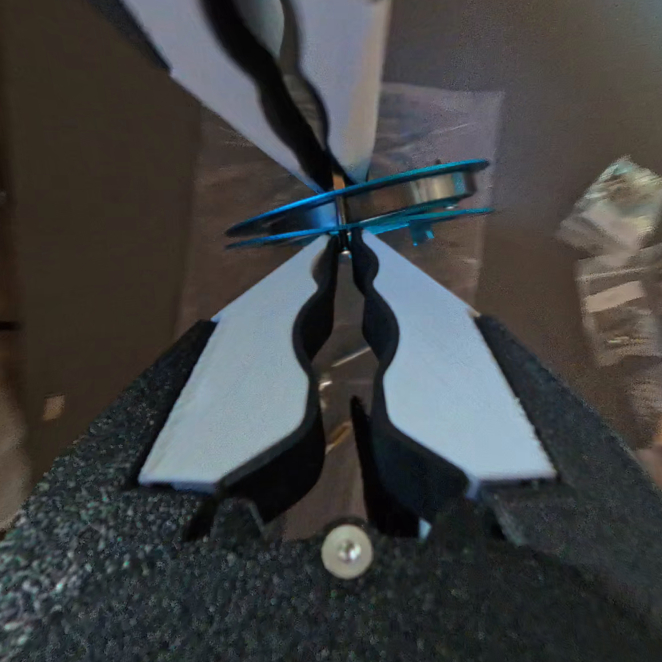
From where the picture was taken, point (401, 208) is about 13.6 cm away.
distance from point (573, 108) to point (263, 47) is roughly 19.8 cm
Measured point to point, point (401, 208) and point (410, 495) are 9.1 cm apart.
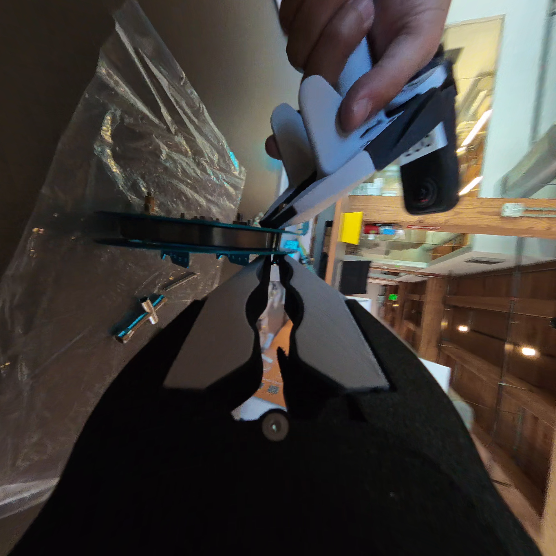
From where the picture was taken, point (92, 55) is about 13.1 cm away.
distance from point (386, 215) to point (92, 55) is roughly 270.5 cm
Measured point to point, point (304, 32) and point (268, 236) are 12.2 cm apart.
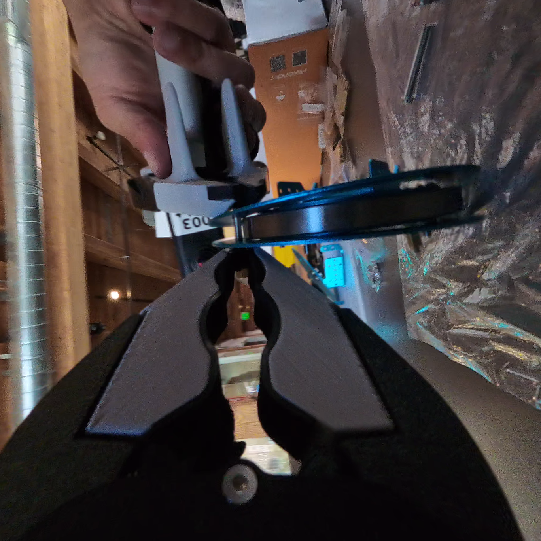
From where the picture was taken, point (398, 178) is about 10.0 cm away.
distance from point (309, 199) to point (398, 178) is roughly 2.6 cm
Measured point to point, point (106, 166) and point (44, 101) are 164.8 cm apart.
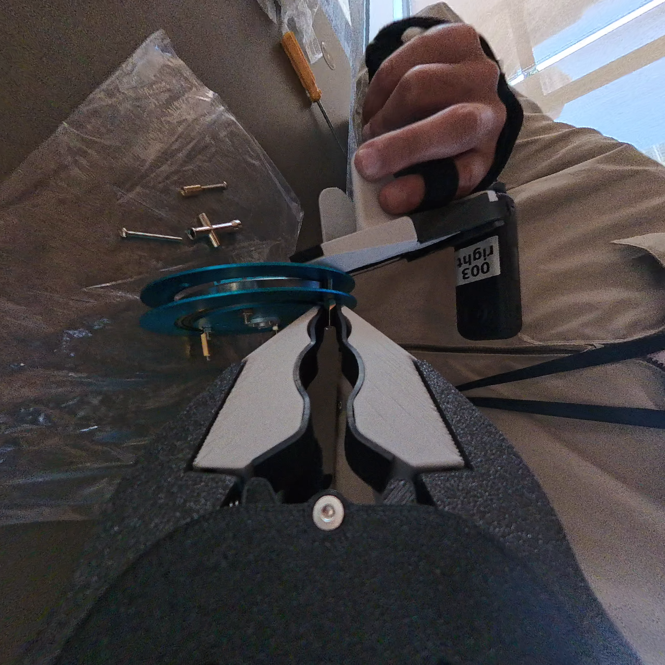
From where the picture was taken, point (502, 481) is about 6.1 cm away.
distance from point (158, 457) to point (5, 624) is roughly 14.2 cm
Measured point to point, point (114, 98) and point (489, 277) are 27.8 cm apart.
